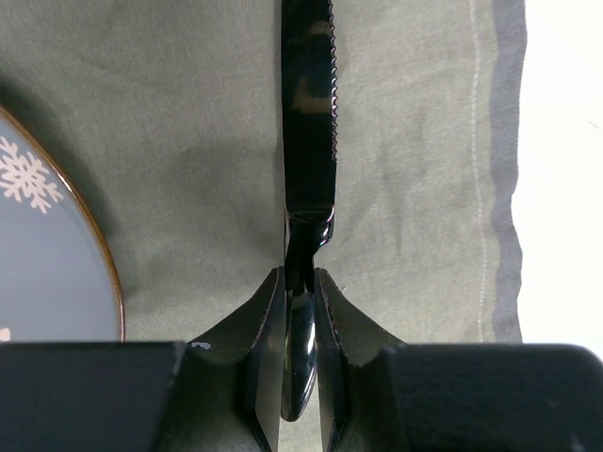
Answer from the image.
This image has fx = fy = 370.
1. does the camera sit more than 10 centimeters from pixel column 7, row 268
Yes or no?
yes
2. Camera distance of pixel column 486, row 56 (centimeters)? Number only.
13.7
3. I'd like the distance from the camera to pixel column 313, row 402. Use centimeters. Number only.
19.2
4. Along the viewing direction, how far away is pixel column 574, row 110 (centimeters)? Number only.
15.7
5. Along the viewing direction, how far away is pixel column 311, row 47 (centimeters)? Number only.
11.9
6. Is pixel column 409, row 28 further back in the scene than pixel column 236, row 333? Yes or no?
yes
